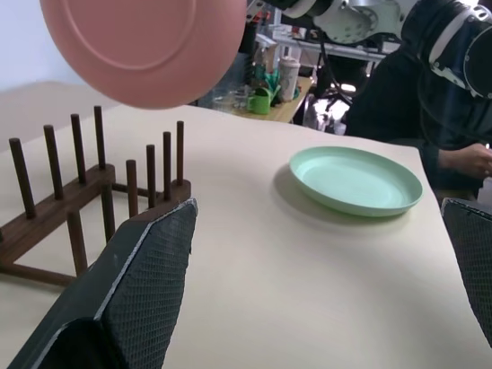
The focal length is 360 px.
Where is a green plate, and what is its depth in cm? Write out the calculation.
Position in the image: (352, 180)
Endpoints: (290, 165), (420, 198)
Size in the image = √((420 − 290)² + (198 − 165)²) = 134 px
Real size ≈ 18.3 cm
Distance from the camera = focal length × real size ÷ size in the image = 360 × 18.3 ÷ 134 = 49.2 cm
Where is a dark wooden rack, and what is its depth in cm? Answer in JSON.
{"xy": [27, 230], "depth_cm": 30.4}
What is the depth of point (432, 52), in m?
0.343
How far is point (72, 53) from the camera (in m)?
0.259
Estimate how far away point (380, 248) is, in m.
0.381
